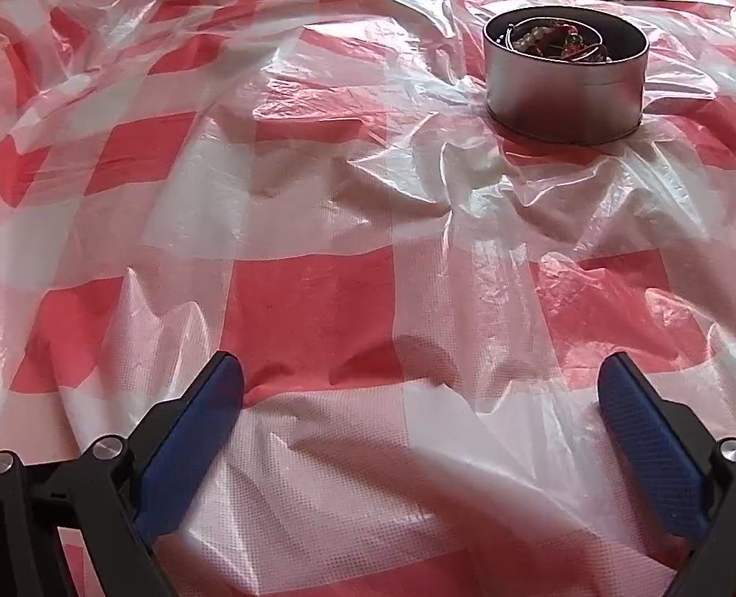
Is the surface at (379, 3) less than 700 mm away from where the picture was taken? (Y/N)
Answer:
Y.
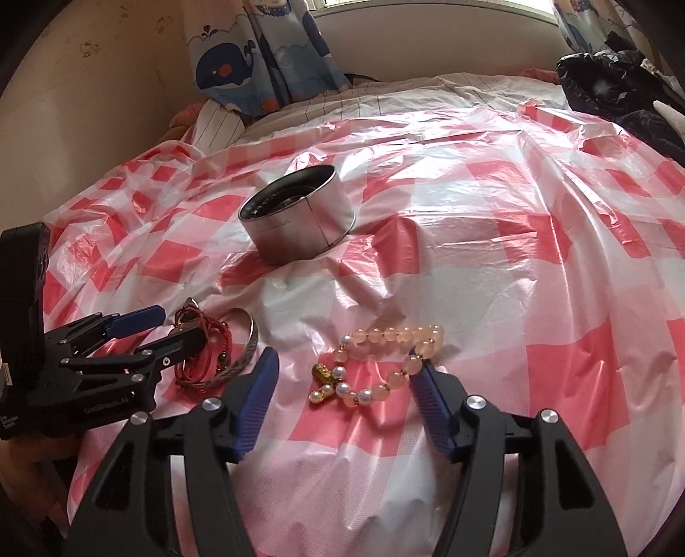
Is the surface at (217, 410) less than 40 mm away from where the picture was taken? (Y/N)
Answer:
N.
